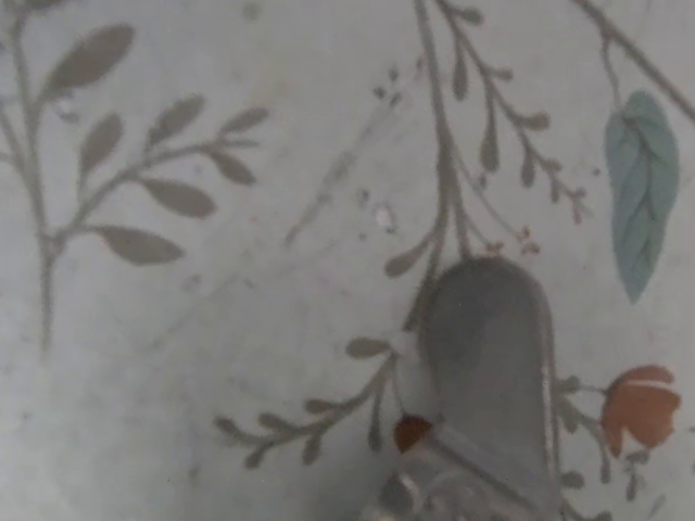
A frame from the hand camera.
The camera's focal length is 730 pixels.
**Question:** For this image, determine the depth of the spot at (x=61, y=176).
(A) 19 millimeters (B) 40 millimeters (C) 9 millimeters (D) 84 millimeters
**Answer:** D

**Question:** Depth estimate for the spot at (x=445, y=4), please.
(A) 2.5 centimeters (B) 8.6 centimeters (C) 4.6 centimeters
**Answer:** B

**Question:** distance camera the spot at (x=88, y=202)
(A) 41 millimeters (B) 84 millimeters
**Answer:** B

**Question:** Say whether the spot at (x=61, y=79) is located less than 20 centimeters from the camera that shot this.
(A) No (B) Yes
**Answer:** B

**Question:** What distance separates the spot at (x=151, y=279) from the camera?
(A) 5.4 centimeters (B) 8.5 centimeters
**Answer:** B

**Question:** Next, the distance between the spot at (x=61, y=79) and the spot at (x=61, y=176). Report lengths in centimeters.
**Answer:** 0.9 centimeters

